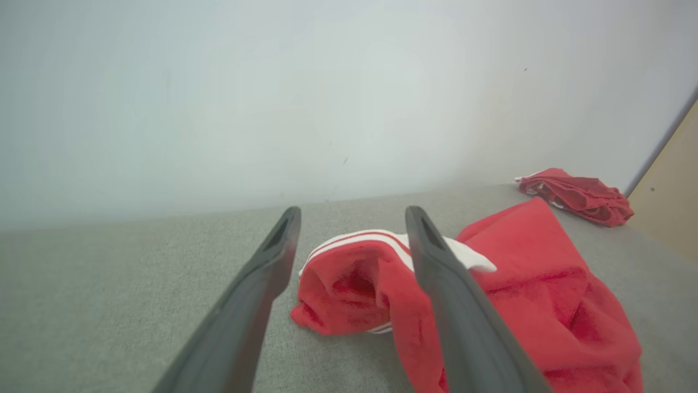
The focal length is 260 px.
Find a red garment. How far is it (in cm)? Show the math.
Location: (578, 194)
Edges: (569, 210), (582, 177)
Span in the image = sqrt((582 - 569)**2 + (210 - 177)**2) = 35 px
True span ~ 5.8 cm
Depth = focal length * true span / span in the image = 260 * 5.8 / 35 = 43.1 cm
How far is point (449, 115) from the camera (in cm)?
54.8
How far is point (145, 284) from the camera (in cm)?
22.2
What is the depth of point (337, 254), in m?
0.163
